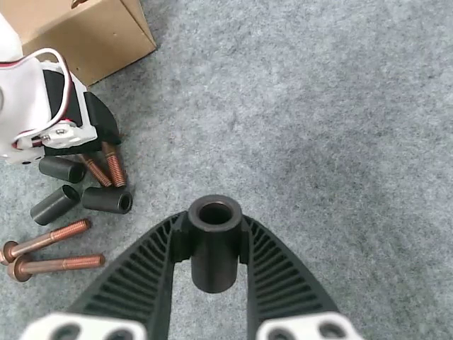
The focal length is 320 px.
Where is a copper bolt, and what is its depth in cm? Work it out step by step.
Location: (23, 268)
Edges: (8, 271), (95, 254)
Size in pixels = √((95 − 8)² + (271 − 254)²) = 89 px
Physical size ≈ 6.9 cm
Depth = focal length × physical size / size in pixels = 320 × 6.9 / 89 = 24.8 cm
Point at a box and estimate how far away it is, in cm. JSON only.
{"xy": [101, 35], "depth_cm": 25.6}
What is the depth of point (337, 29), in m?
0.254
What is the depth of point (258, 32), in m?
0.271
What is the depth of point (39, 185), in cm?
28.0
